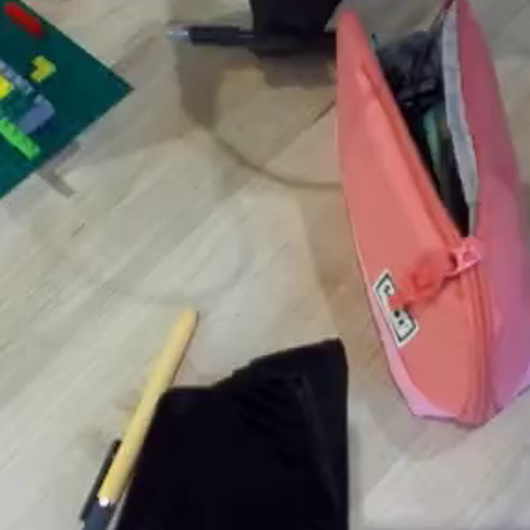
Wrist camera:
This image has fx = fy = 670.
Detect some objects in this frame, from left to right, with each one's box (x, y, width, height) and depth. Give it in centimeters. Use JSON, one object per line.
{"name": "colorful lego brick", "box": [4, 2, 38, 37], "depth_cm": 46.7}
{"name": "colorful lego brick", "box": [17, 98, 38, 36], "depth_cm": 38.8}
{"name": "black pen", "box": [167, 24, 168, 31], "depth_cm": 45.5}

